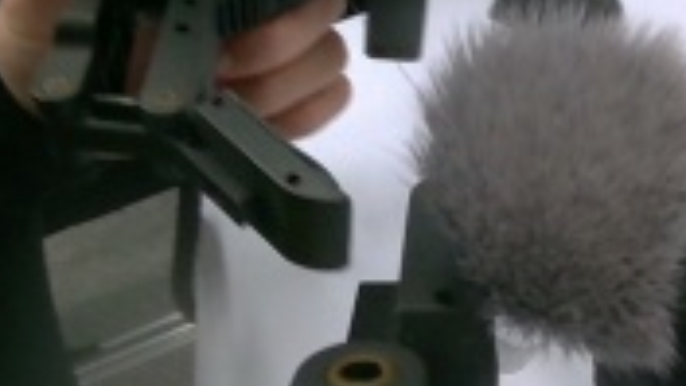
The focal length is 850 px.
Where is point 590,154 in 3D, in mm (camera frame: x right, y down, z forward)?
(22, -3, 71)

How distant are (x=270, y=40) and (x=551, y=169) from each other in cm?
17.4

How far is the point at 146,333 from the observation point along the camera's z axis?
1545mm

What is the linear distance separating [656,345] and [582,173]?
16 mm

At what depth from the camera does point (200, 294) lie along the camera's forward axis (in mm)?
368

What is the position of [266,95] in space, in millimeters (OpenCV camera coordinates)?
(-21, -28, 251)

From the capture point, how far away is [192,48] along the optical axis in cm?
19.1

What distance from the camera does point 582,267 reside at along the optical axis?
69 mm

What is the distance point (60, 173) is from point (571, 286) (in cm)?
28.9

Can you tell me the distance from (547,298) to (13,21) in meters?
0.226

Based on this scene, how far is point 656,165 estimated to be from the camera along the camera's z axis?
0.228 feet

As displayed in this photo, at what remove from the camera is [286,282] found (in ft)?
1.152

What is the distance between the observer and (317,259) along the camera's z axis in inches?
6.69

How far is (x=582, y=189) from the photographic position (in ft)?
0.232

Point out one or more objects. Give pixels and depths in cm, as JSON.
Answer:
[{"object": "grey bristle tuft", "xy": [578, 189], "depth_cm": 7.1}]
